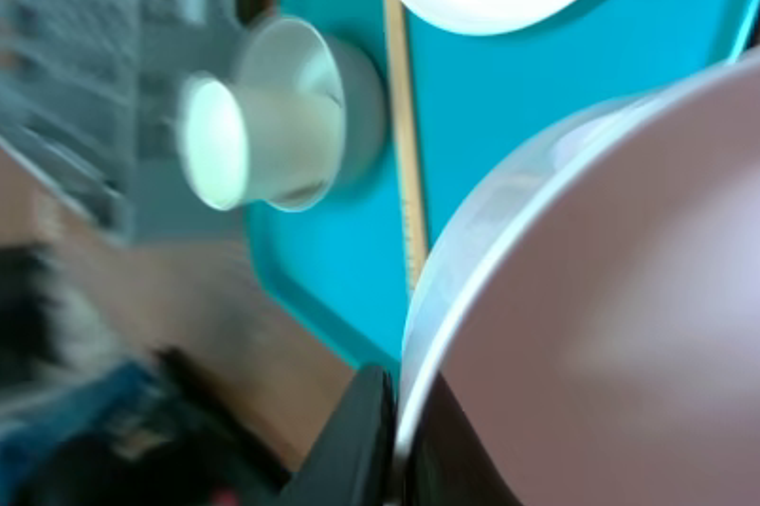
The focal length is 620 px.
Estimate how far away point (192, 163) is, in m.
0.38
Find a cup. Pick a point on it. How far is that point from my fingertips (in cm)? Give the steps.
Where the fingertips would meet: pixel (395, 399), depth ≈ 9.5 cm
Cup: pixel (260, 135), depth ≈ 33.9 cm
Forward = object depth − fingertip depth = 33.9 − 9.5 = 24.4 cm
Right of the fingertips ≈ -7.4 cm
Down from the fingertips ≈ -5.6 cm
Total distance = √(forward² + right² + down²) = √(24.4² + (-7.4)² + (-5.6)²) = 26.1 cm
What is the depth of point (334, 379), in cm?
44.0
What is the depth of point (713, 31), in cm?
24.6
